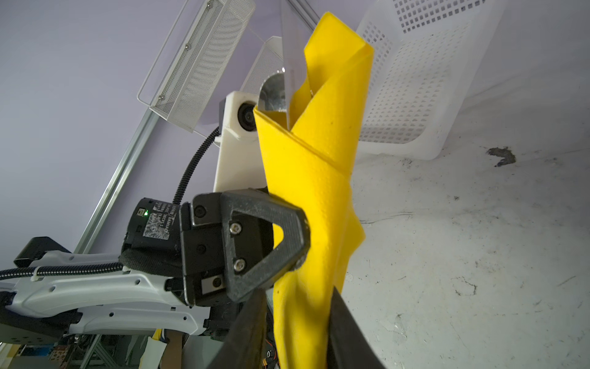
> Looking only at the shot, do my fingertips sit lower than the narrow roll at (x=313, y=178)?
Yes.
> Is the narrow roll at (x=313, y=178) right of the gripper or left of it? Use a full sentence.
The side of the gripper that the narrow roll at (x=313, y=178) is on is the right.
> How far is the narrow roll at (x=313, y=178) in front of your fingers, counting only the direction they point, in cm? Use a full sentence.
Counting only the direction the gripper points, the narrow roll at (x=313, y=178) is ahead of the jaw tips by 1.3 centimeters.
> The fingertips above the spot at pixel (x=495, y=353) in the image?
Yes.
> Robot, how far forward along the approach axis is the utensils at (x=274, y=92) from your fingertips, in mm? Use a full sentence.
Along the gripper's pointing direction, the utensils at (x=274, y=92) lies ahead of the fingertips by 50 millimeters.
